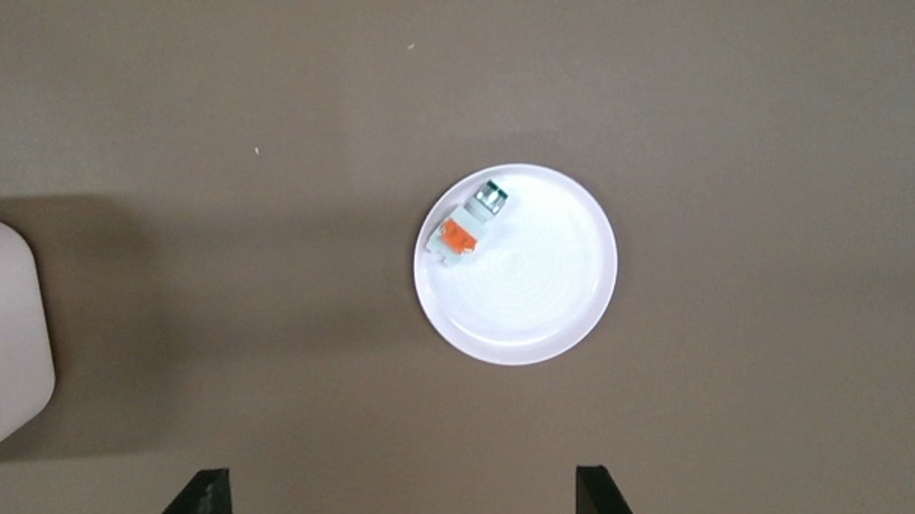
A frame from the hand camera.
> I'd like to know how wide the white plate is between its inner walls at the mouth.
17.6 centimeters.
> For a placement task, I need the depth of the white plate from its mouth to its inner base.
1.6 centimeters.
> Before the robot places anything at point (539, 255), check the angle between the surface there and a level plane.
1 degree.
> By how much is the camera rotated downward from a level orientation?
82 degrees.
